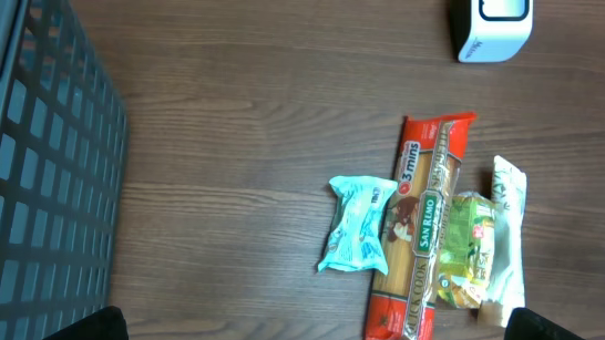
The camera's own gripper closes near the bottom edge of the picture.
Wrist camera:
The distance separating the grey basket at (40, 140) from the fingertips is 0.24 meters.
